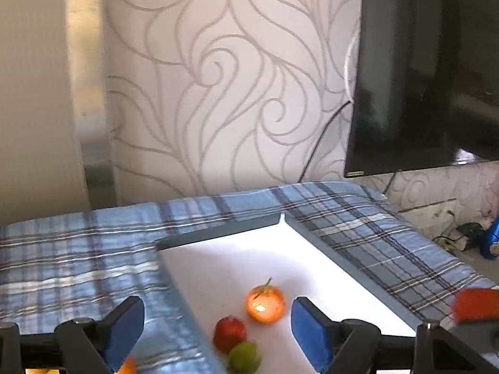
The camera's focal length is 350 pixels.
<question>Which direction, left or right in the image, do you nudge the TV to move it farther from the tangerine seen at 265,304?</question>
<answer>Right.</answer>
<question>Suppose a straight sweep across the picture passes the tangerine seen at 265,304 and then the TV. Does it end on the right or left side?</question>
<answer>Right.</answer>
<question>A scan reads the image's pixels row by row starting from the bottom. Which does it reach first, the tangerine seen at 265,304 or the TV?</question>
<answer>The tangerine.</answer>
<question>For a loop over y counting down from height-1 in top-left-origin pixel coordinates, which is reached first, the tangerine seen at 265,304 or the TV?</question>
<answer>The tangerine.</answer>
<question>If a sensor reports each object's distance from the lens in meters, which reading would be higher, the TV or the tangerine seen at 265,304?</question>
<answer>The TV.</answer>
<question>Imagine walking toward the camera from a point far beyond both objects along its line of sight. Which would you reach second, the tangerine seen at 265,304 or the TV?</question>
<answer>The tangerine.</answer>
